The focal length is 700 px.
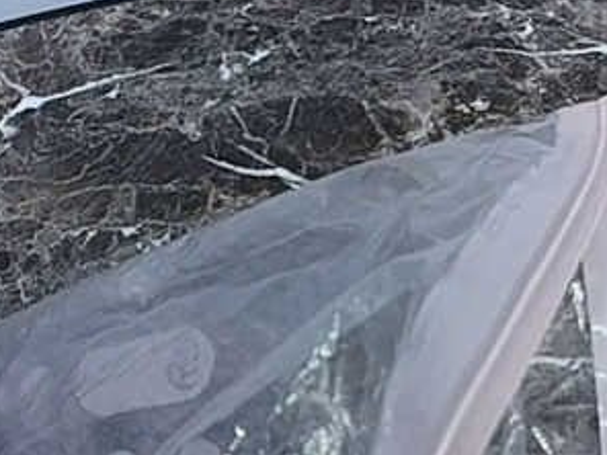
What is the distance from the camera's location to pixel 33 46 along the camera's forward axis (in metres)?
0.478

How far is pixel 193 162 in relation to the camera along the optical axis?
0.429 meters

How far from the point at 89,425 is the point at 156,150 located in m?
0.184

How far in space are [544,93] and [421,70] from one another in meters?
0.094

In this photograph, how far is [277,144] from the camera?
1.450 ft

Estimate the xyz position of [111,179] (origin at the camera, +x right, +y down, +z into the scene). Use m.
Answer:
(-0.116, -0.030, 0.417)

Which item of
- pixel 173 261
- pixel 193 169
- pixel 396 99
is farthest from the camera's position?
pixel 396 99

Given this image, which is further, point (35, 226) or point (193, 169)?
point (193, 169)

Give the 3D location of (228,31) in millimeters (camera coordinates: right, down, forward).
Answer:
(-55, -142, 498)

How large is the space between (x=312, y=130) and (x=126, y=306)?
0.560 feet

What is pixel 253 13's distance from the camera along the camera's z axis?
512 mm

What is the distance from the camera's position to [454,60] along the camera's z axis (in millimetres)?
502

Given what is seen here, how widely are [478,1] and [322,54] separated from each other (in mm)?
155

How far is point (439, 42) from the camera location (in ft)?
1.683

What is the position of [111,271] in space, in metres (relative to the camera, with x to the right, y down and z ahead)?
(-0.106, 0.024, 0.380)

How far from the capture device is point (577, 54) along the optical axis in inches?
20.60

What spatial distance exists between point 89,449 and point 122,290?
3.62 inches

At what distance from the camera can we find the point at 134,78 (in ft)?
1.526

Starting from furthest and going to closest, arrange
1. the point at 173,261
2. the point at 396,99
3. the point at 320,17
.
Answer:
the point at 320,17
the point at 396,99
the point at 173,261

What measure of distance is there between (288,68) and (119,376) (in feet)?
0.822

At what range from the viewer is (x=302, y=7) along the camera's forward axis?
0.522 meters

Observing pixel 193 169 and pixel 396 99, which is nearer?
pixel 193 169

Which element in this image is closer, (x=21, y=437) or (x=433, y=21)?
(x=21, y=437)
